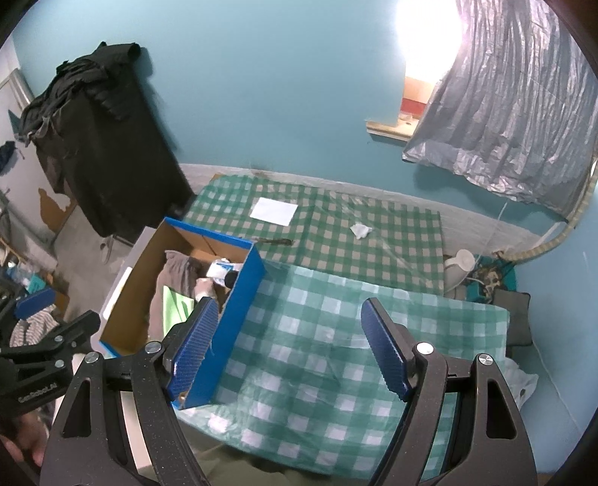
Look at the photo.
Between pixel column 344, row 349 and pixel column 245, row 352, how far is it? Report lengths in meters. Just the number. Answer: 0.183
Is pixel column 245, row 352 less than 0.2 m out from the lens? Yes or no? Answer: No.
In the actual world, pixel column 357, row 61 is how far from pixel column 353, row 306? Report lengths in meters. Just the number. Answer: 0.678
